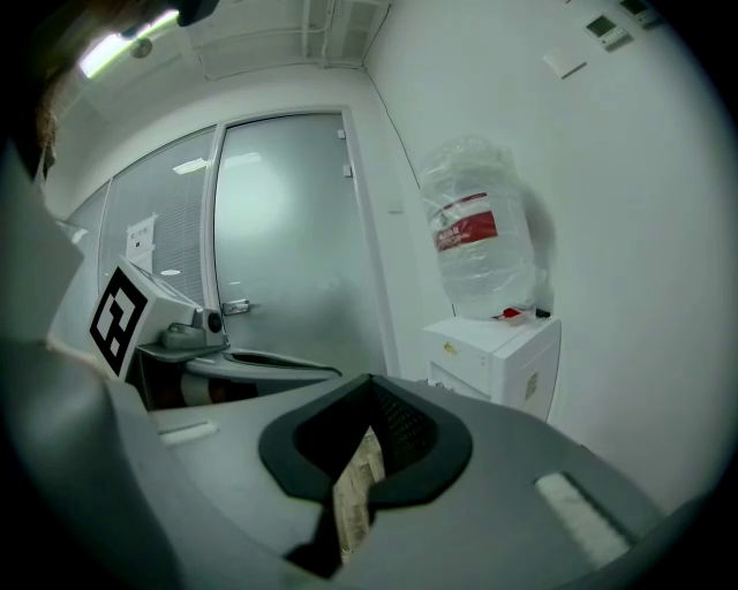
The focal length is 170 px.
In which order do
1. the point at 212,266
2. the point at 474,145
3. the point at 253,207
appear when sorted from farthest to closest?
the point at 253,207, the point at 212,266, the point at 474,145

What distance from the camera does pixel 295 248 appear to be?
0.904 m

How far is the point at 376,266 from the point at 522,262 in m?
0.727

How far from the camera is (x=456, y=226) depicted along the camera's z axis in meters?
0.350

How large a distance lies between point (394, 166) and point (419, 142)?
11.38 inches

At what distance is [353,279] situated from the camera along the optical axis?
3.192ft

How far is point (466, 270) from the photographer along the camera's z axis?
1.165 feet

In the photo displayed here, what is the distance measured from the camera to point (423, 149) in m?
0.679

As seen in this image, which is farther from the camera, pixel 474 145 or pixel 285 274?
pixel 285 274

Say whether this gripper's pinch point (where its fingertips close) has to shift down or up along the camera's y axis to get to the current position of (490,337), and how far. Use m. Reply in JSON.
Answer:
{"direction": "down", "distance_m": 0.043}

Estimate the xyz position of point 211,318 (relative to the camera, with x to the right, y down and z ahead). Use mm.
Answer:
(-136, 23, 117)

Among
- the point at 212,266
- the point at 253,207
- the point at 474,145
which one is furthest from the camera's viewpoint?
the point at 253,207

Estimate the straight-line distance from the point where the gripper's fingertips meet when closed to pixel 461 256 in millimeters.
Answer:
349

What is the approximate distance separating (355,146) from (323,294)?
980 millimetres

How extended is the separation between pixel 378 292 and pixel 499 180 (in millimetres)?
755

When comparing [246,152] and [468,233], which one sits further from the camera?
[246,152]

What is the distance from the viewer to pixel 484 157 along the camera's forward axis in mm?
266

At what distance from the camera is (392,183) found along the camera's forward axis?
0.973 metres

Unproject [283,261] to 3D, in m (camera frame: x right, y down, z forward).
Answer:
(-0.482, -0.169, 0.888)

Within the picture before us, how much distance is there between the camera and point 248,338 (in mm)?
835

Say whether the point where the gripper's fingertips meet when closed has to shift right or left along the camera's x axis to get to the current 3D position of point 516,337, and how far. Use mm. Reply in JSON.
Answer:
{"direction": "right", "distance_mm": 301}

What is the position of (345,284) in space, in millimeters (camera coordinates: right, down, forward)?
(-143, -44, 964)

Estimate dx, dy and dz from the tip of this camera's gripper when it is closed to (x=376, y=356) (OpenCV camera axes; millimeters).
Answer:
(40, 333, 889)

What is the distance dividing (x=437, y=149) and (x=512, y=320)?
43.6 cm

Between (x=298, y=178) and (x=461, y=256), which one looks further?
(x=298, y=178)

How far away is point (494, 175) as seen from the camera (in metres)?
0.279

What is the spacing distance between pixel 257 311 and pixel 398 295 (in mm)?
789
